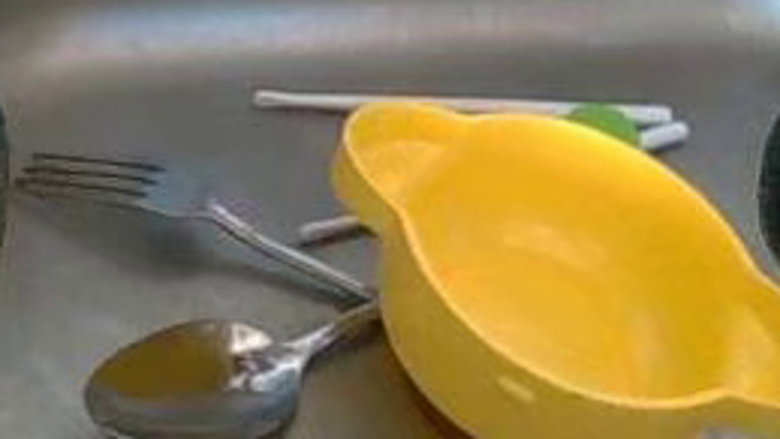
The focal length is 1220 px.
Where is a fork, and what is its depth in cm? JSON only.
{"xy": [146, 187], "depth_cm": 37.8}
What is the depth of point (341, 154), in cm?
33.3
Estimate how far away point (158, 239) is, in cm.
37.0
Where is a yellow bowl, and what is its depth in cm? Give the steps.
Pixel: (588, 323)
Edges: (375, 107), (701, 432)
Size in the image = sqrt((701 - 375)^2 + (432 - 107)^2) = 460 px
Real size: about 12.0 cm
Distance from the camera = focal length * real size / size in the image = 1220 * 12.0 / 460 = 31.8 cm
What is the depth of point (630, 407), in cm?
28.5
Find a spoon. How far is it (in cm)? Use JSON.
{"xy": [206, 383], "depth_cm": 31.9}
